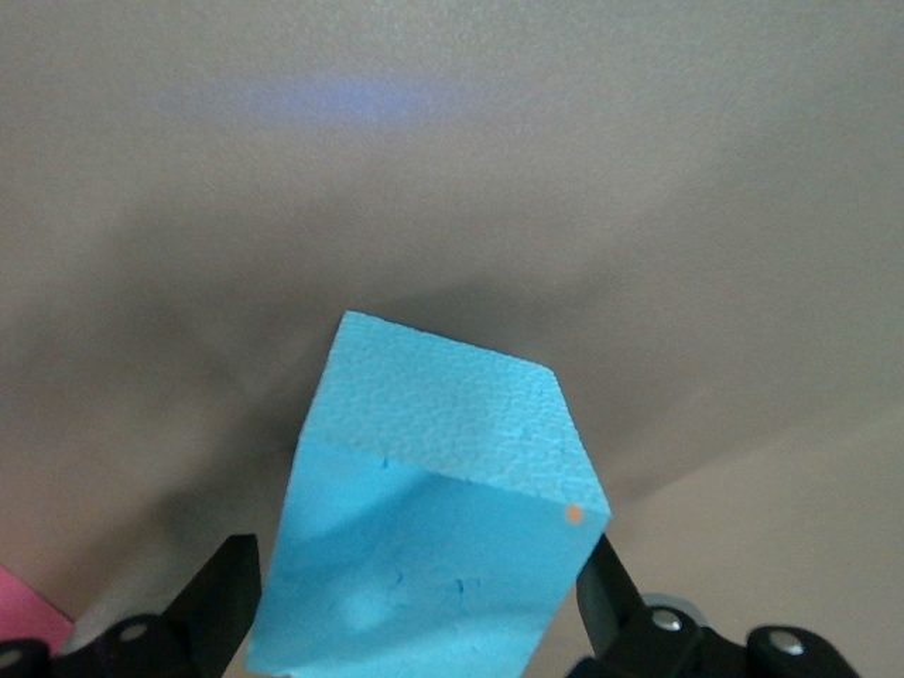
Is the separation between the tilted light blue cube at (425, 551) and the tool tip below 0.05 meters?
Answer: No.
